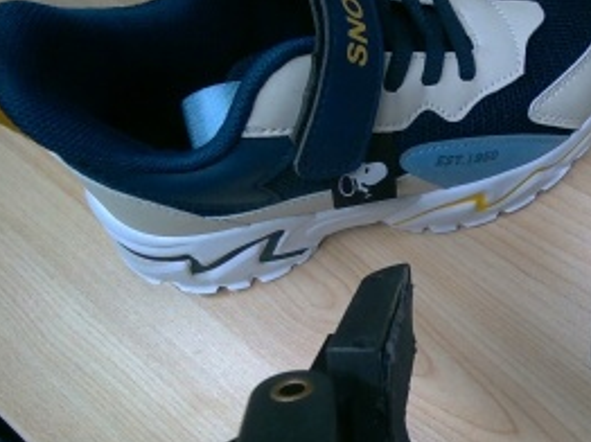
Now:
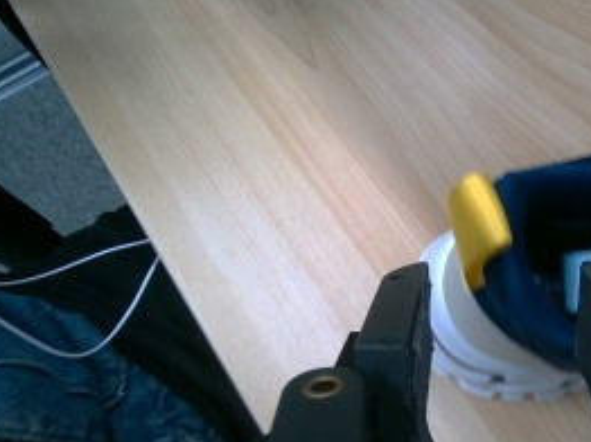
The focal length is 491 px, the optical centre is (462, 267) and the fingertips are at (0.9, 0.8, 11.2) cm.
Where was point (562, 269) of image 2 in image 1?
[184, 116]
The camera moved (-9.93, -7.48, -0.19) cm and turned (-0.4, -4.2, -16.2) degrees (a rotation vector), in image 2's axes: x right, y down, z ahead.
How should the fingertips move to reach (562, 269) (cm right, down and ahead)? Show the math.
Same point in image 1: (184, 116)
Lens distortion: small
Corrected for the turn = (184, 116) rotated by (0.4, 4.2, 16.2) degrees = (280, 53)
Shift in x = 280 − 562 = -282 px
Pixels from centre = 280 − 462 = -182 px
Depth = (focal length × move right − pixels from centre × move ahead) / shift = (491 × (-9.93) − (-182) × (-0.19)) / (-282) = (-4875.63 − 34.58) / (-282) = -4910.21 / (-282) = 17.4 cm
Right of the camera = (x − centre x) × depth / focal length = (562 − 462) × 17.4 / 491 = 3.5 cm
Down from the camera = (y − centre y) × depth / focal length = (269 − 267) × 17.4 / 491 = 0.1 cm
Offset = (right, down, depth) − fingertips = (3.5, 0.1, 17.4) − (0.9, 0.8, 11.2) = (2.6, -0.7, 6.2) cm
Between the fingers? no
